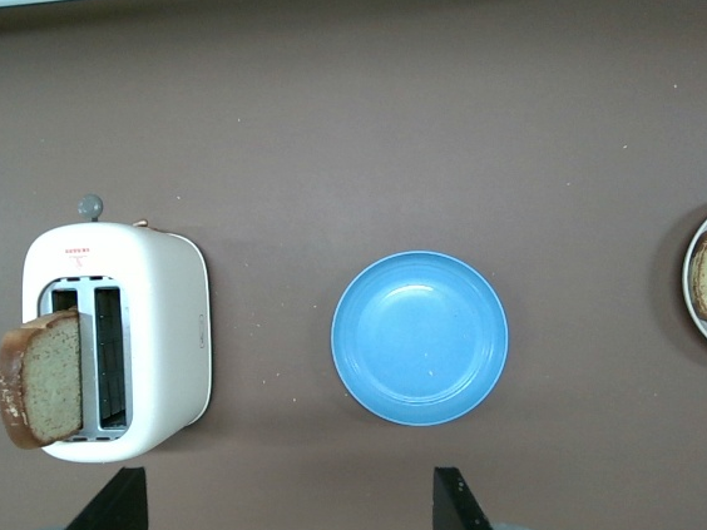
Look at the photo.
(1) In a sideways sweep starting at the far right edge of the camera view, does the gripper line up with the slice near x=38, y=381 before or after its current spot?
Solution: after
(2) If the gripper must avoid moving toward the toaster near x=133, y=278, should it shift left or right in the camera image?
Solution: right
